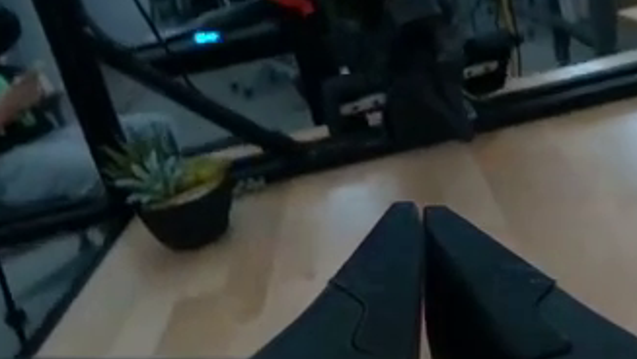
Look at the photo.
Could you estimate how far the spot at pixel <316, 326> is from the camera?
A. 6.6 centimeters B. 10.4 centimeters C. 16.5 centimeters
A
Is the separation between the spot at pixel <562, 223> and the camera under 20 centimeters?
A. No B. Yes
A
Distance of the spot at pixel <562, 223> relative to the spot at pixel <316, 326>?
A. 48.2 centimeters B. 24.8 centimeters
A
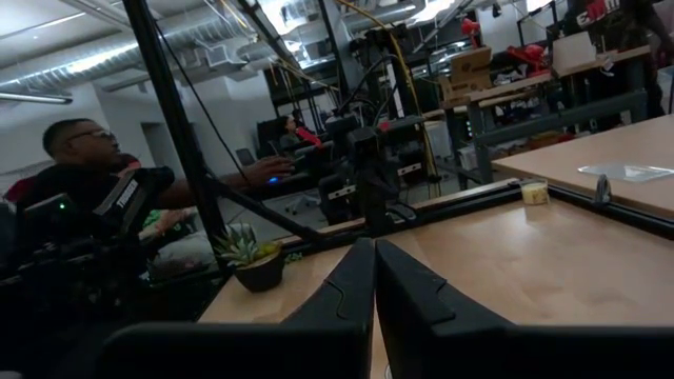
Could you estimate how far the spot at pixel <581, 279> is from the camera?
A. 10.9 centimeters B. 40.7 centimeters C. 21.0 centimeters
B
Is the separation between the spot at pixel <552, 210> and the camera under 30 centimeters?
A. No B. Yes
A
Distance of the spot at pixel <245, 148> relative to the spot at pixel <480, 116>?
A. 185.1 centimeters B. 310.8 centimeters C. 110.2 centimeters D. 522.0 centimeters
B
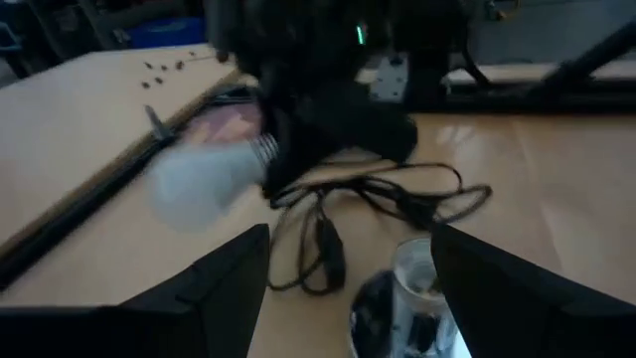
Could you estimate how far the spot at pixel <207, 110> is from the camera?
A. 52.7 centimeters B. 82.2 centimeters
A
Is the separation between the spot at pixel <541, 222> and the camera under 62 centimeters?
A. Yes B. No
A
Distance of the spot at pixel <80, 247> relative to the spot at pixel <277, 43>?
A. 15.0 centimeters B. 64.5 centimeters C. 31.1 centimeters
C
